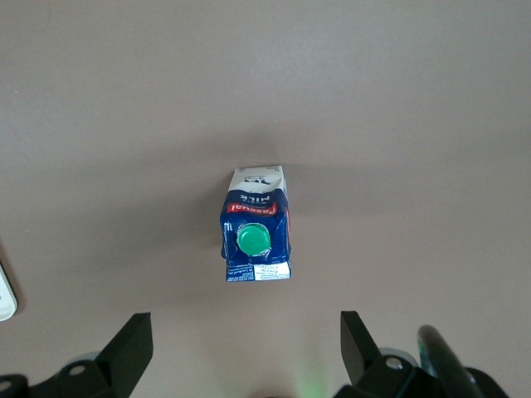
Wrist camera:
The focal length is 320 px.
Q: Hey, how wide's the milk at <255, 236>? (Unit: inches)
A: 2.8
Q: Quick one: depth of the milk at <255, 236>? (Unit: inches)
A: 12.6
